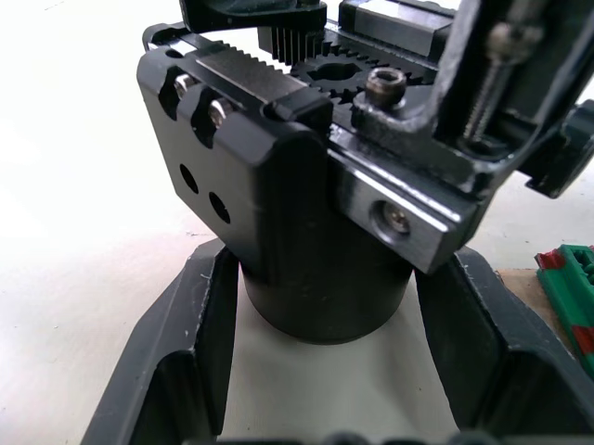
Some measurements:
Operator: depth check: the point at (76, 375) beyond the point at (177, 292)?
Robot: yes
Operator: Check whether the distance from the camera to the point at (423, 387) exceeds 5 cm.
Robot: yes
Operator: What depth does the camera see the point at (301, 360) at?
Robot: 9.0 cm
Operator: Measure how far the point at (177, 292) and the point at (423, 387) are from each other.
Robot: 6.1 cm
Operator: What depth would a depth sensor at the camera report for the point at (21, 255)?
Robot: 10.9 cm
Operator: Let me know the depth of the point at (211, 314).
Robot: 6.2 cm
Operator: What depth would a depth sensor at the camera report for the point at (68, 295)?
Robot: 10.0 cm
